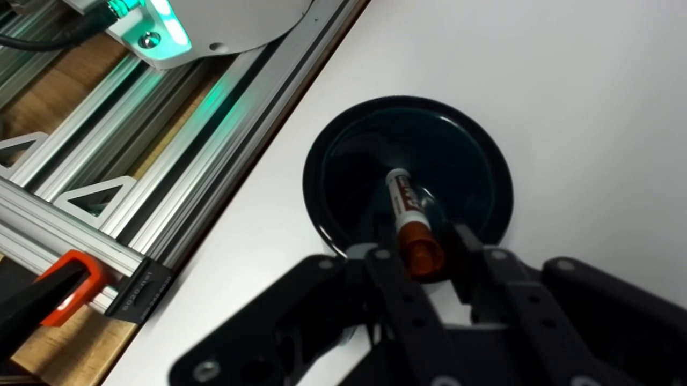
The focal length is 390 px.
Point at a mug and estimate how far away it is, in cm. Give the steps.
Position in the image: (316, 177)
Opposite edges: (302, 179), (507, 165)
Size in the image = sqrt((507 - 302)^2 + (179 - 165)^2) = 205 px
True size: about 10.3 cm
Depth = focal length * true size / size in the image = 390 * 10.3 / 205 = 19.6 cm
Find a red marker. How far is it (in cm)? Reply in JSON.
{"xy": [410, 206], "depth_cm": 20.1}
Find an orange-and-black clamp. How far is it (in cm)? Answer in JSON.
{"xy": [75, 289], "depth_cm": 21.7}
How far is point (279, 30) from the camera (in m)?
0.297
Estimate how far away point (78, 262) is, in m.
0.222
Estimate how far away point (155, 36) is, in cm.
28.5
